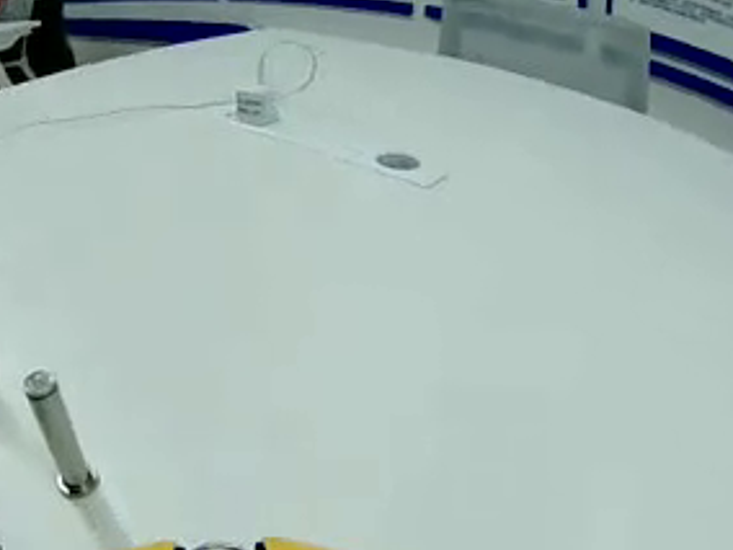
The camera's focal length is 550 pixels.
1. Point <334, 422> further away than point <605, 329>?
A) No
B) Yes
A
2. Range to point <602, 246>?
A) 394mm
B) 830mm
C) 572mm
D) 272mm
A
3. please estimate depth for point <91, 231>
A) 36mm
B) 76mm
C) 343mm
D) 161mm
C
4. Tell me how much more distant point <514, 440> is than point <241, 512>.
A) 46mm
B) 78mm
A
5. Give me the depth of point <442, 37>.
A) 2121mm
B) 1029mm
B
6. How much is the distance from point <605, 329> to point <91, 231>?
A) 345mm
B) 2399mm
C) 1256mm
D) 658mm
A
7. How far from point <334, 422> is point <514, 440>?
A) 145mm
B) 257mm
C) 82mm
C
